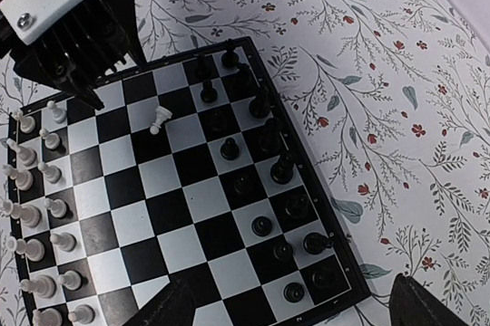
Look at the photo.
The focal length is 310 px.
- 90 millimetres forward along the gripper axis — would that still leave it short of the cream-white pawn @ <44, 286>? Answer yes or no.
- no
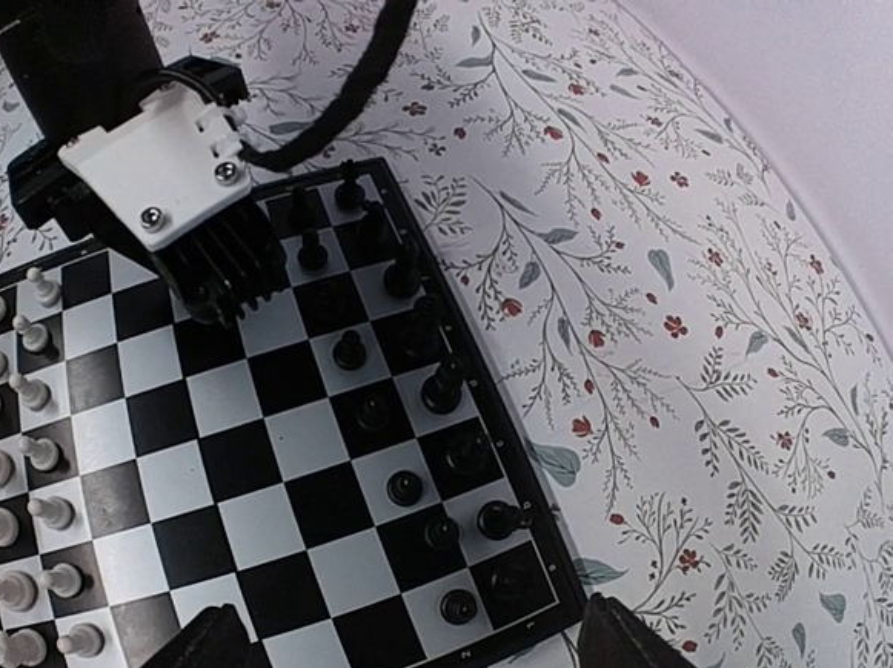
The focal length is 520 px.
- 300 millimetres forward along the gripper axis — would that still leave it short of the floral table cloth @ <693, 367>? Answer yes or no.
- no
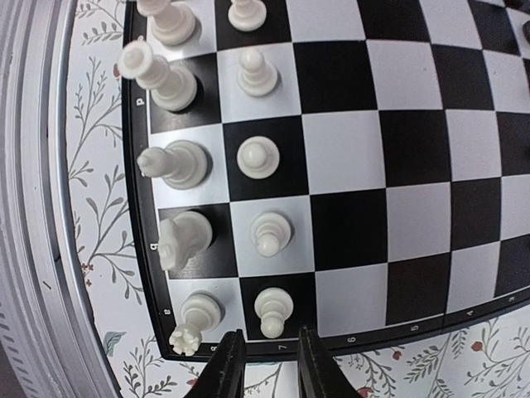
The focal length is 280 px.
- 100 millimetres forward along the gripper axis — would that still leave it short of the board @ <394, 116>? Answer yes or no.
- no
